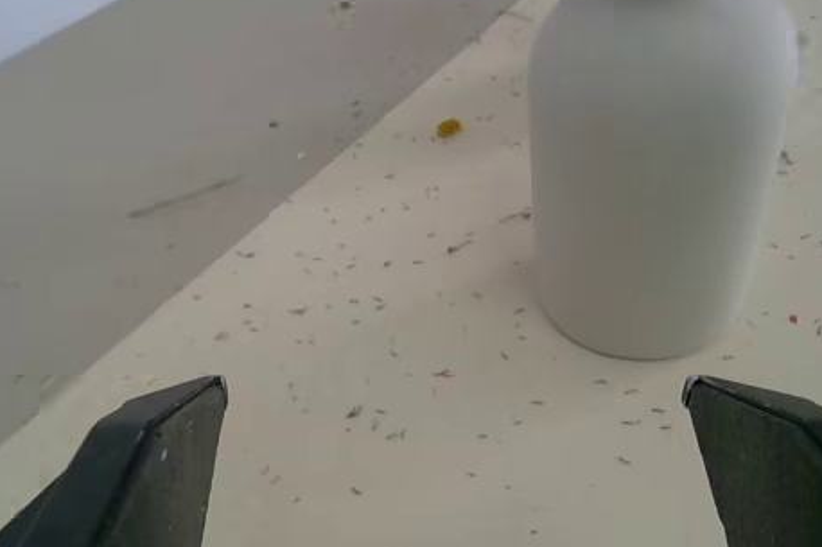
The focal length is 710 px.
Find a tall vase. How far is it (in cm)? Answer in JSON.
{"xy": [664, 54], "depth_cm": 18.2}
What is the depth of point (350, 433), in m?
0.258
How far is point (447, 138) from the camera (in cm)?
38.1
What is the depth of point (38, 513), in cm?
6.6
